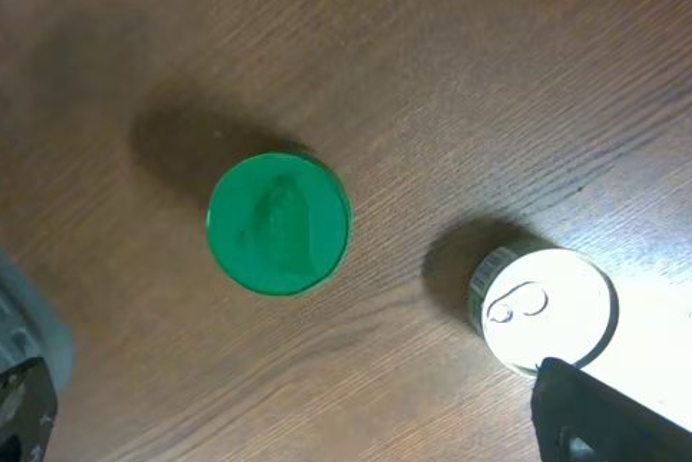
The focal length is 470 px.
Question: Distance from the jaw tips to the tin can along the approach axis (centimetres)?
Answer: 14.2

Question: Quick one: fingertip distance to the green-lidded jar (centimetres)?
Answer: 11.8

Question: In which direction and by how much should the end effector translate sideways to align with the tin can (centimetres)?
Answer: right 13.7

